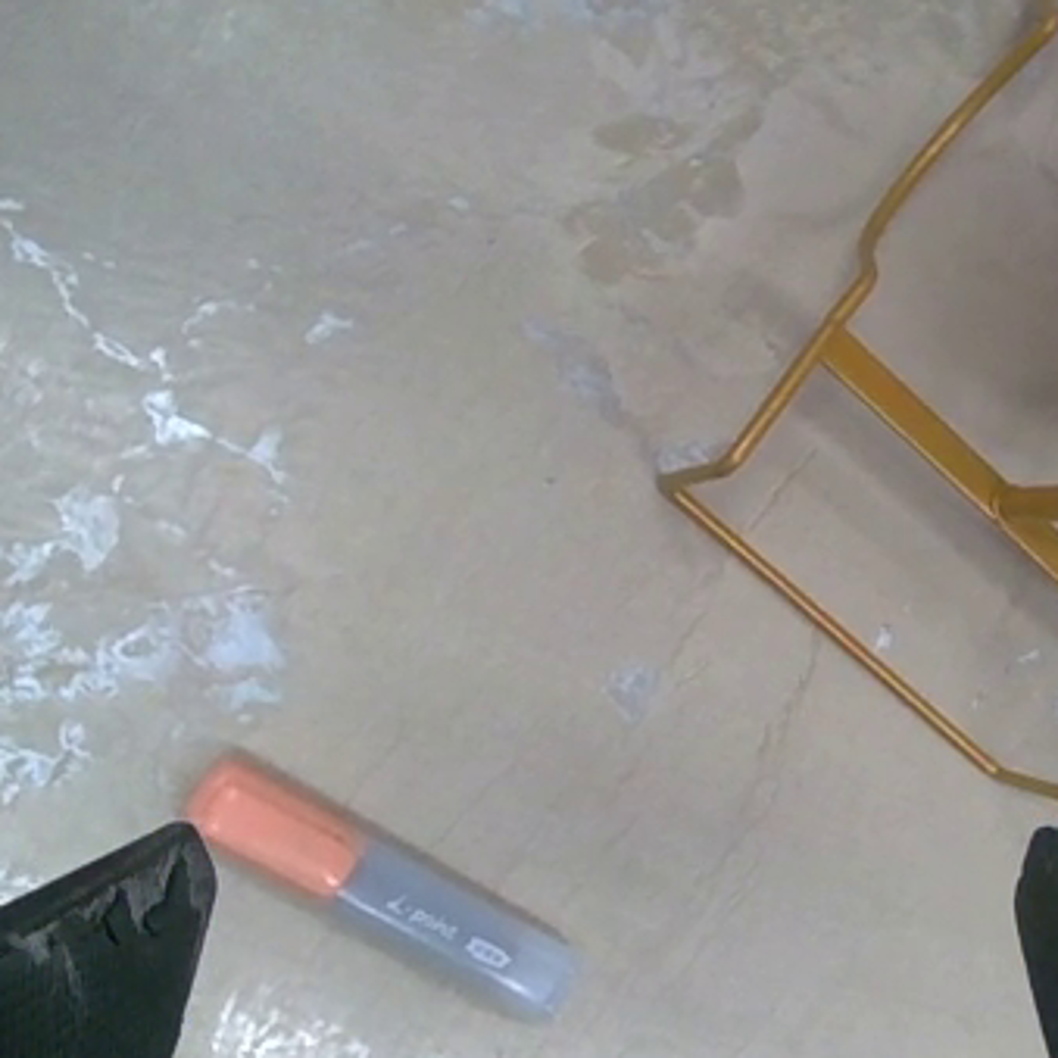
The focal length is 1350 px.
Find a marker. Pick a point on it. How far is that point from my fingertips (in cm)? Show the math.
Where the fingertips would meet: at (642, 852), depth ≈ 14.8 cm
Marker: at (266, 822), depth ≈ 35.3 cm
Ahead = object depth - fingertip depth = 35.3 - 14.8 = 20.5 cm
Right of the fingertips ≈ -11.0 cm
Down from the fingertips ≈ 2.7 cm
Total distance = √(ahead² + right² + down²) = √(20.5² + (-11.0)² + 2.7²) = 23.4 cm
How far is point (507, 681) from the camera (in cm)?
38.8
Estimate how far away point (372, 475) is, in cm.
37.3
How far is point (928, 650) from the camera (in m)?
0.434
